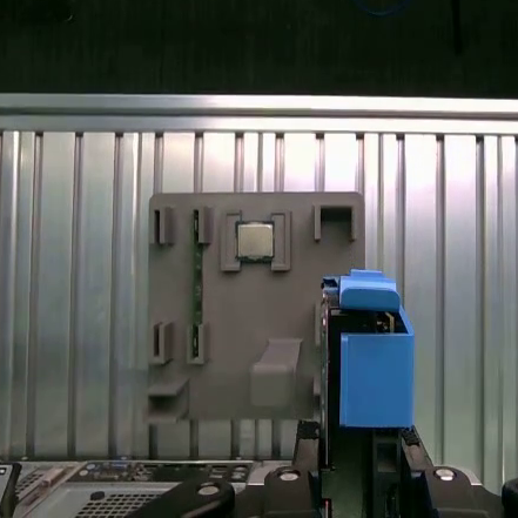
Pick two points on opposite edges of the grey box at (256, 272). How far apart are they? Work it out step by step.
True size ≈ 21.4 cm
Endpoints: (256, 194), (256, 418)
Apparent size = 418 − 194 = 224 px
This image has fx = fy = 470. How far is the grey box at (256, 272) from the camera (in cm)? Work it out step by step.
Depth = focal length × true size ÷ apparent size = 470 × 21.4 ÷ 224 = 44.9 cm
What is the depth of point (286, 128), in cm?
45.6
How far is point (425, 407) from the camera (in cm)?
45.0
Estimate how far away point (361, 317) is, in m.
0.133
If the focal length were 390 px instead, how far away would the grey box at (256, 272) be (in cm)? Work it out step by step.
Depth = focal length × true size ÷ apparent size = 390 × 21.4 ÷ 224 = 37.3 cm
